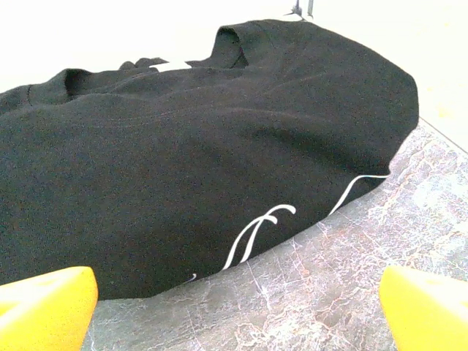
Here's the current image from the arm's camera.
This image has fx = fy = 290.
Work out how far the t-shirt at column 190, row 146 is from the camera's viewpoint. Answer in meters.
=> 0.147 metres
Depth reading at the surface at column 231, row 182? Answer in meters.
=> 0.149 metres
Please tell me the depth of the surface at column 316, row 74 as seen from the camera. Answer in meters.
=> 0.178 metres
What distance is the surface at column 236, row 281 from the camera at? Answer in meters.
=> 0.159 metres
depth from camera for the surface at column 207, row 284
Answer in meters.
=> 0.159 metres
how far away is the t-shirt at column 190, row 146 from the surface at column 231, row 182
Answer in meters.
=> 0.028 metres
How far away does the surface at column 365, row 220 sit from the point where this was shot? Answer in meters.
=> 0.178 metres
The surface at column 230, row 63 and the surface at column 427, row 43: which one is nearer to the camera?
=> The surface at column 230, row 63
